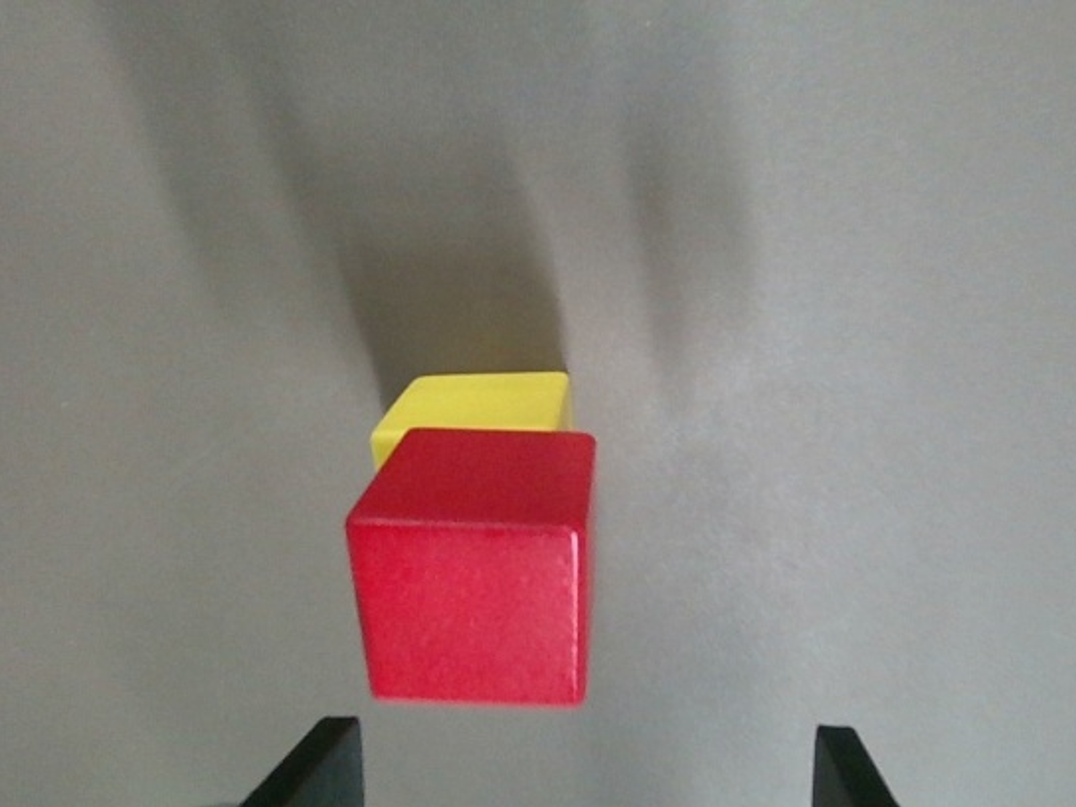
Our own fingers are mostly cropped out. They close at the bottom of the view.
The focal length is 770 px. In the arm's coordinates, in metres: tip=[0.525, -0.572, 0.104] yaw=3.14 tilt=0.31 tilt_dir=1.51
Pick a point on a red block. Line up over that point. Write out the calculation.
Red block: pixel (469, 564)
Where the gripper would land: (611, 533)
Gap right in the image ≈ -0.024 m
Gap up in the image ≈ 0.043 m, after correcting for the viewing angle (in raw pixels, the point is below the landing spot)
Image right, in the arm's axes = (cos(yaw), sin(yaw)) = (cos(3.14), sin(3.14)) = (-1.000, 0.002)
Image up, in the arm's axes = (-sin(yaw), cos(yaw)) = (-0.002, -1.000)
Move = gap right · image right + gap up · image up = -0.024 · (-1.000, 0.002) + 0.043 · (-0.002, -1.000) = (0.024, -0.043) m
New position = tip + move = (0.525, -0.572) + (0.024, -0.043) = (0.549, -0.615) m
Distance to move = √(0.024² + (-0.043)²) = 0.049 m
Lined up before moving (within 0.02 m)? 0.049 ≥ 0.02, so no
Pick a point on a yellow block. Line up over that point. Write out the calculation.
Yellow block: pixel (479, 400)
Where the gripper would land: (611, 533)
Gap right in the image ≈ -0.035 m
Gap up in the image ≈ 0.057 m
Image right, in the arm's axes = (cos(yaw), sin(yaw)) = (cos(3.14), sin(3.14)) = (-1.000, 0.002)
Image up, in the arm's axes = (-sin(yaw), cos(yaw)) = (-0.002, -1.000)
Move = gap right · image right + gap up · image up = -0.035 · (-1.000, 0.002) + 0.057 · (-0.002, -1.000) = (0.035, -0.057) m
New position = tip + move = (0.525, -0.572) + (0.035, -0.057) = (0.560, -0.629) m
Distance to move = √(0.035² + (-0.057)²) = 0.067 m
Lined up before moving (within 0.02 m)? 0.067 ≥ 0.02, so no
